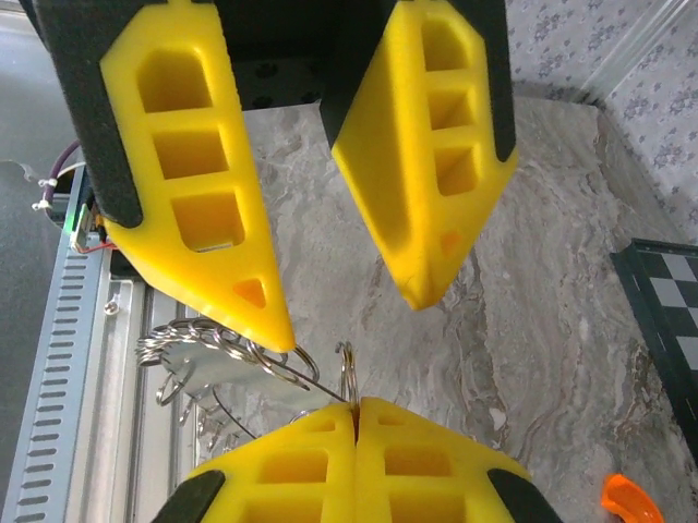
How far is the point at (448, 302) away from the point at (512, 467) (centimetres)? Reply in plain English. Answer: ~43.7 centimeters
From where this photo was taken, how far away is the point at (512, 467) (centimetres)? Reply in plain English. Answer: Estimated at 6.4 centimeters.
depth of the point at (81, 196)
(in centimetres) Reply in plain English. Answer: Roughly 45.1 centimeters from the viewpoint.
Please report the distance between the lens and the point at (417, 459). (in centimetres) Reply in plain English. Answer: 7.2 centimeters.
